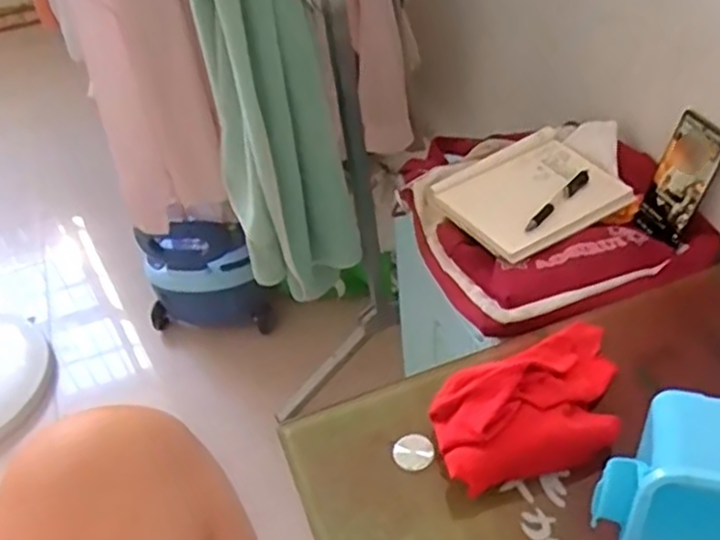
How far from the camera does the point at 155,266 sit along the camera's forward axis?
5.003ft

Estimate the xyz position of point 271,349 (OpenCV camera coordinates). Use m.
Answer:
(-0.202, 0.183, 1.685)

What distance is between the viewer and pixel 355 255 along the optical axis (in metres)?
1.14

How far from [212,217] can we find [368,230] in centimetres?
33.2

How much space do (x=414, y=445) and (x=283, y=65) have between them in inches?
21.84

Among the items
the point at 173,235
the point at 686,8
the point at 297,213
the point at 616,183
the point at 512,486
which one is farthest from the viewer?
the point at 173,235

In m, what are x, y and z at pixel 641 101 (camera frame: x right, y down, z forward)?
(0.340, -0.204, 0.865)

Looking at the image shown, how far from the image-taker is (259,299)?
156.8 cm

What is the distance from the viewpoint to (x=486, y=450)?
1.863 ft

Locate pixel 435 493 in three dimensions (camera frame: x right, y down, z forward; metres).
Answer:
(0.063, 0.185, 0.601)

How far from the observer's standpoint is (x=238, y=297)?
1561 millimetres

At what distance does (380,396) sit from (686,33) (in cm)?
51.2

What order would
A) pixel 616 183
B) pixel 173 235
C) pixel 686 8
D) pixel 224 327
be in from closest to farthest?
pixel 686 8 < pixel 616 183 < pixel 173 235 < pixel 224 327

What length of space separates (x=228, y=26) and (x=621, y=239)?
1.749 ft

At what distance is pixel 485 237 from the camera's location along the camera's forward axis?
0.81 meters

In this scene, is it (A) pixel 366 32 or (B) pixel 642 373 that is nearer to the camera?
(B) pixel 642 373

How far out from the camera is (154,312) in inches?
64.87

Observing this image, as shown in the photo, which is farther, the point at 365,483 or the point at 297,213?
the point at 297,213

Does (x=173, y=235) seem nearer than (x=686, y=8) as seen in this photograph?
No

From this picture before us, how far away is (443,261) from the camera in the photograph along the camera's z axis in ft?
2.80

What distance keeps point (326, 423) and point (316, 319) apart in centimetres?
95.8

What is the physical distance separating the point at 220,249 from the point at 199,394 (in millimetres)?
460

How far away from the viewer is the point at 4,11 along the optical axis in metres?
2.50
